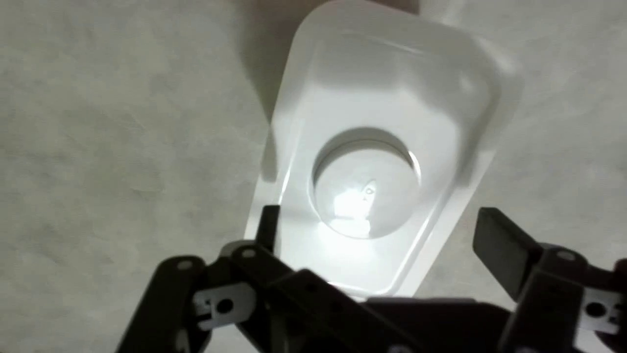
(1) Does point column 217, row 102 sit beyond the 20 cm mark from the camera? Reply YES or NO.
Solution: YES
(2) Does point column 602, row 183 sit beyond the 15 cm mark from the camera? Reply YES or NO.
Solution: YES
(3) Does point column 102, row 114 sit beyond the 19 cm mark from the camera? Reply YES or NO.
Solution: YES
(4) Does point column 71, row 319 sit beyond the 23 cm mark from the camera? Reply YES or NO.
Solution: YES
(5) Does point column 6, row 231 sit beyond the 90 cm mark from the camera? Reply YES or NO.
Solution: NO
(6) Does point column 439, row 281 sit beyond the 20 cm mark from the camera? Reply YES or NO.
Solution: YES
